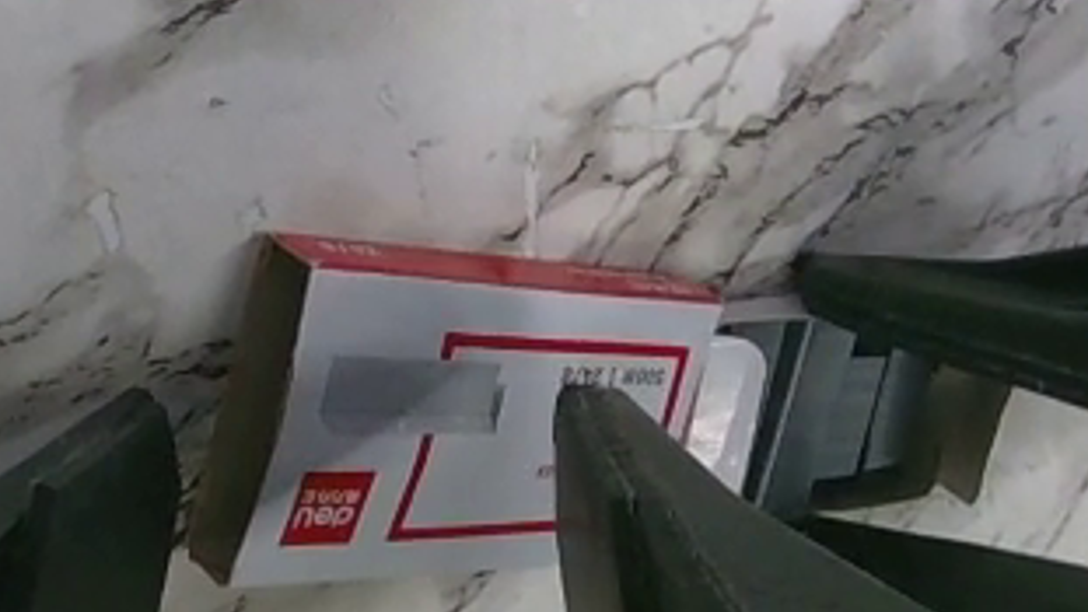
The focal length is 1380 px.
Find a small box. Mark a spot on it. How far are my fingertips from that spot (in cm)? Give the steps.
Where the fingertips would meet: pixel (359, 416), depth ≈ 14.9 cm
Small box: pixel (400, 368), depth ≈ 15.5 cm
Forward = object depth - fingertip depth = 15.5 - 14.9 = 0.6 cm
Right of the fingertips ≈ 0.4 cm
Down from the fingertips ≈ -0.5 cm
Total distance = √(forward² + right² + down²) = √(0.6² + 0.4² + (-0.5)²) = 0.9 cm
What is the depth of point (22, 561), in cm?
9.5
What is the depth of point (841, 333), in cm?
21.3
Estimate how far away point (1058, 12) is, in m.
0.231
